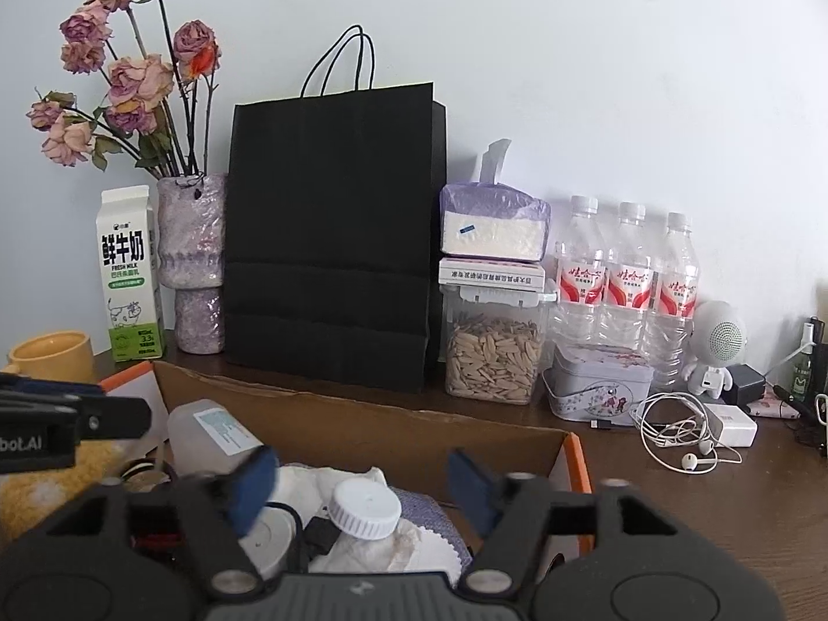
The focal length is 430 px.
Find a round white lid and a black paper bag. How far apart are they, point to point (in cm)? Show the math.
Round white lid: pixel (363, 508), depth: about 16.2 cm
Black paper bag: pixel (334, 183), depth: about 43.7 cm
Difference in the image plane: about 24.3 cm
Depth difference = 43.7 - 16.2 = 27.5 cm
Straight-line distance = sqrt(difference in the image plane^2 + depth difference^2) = sqrt(24.3^2 + 27.5^2) = 36.7 cm
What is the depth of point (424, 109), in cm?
37.2
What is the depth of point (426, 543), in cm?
16.4
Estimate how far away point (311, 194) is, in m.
0.449
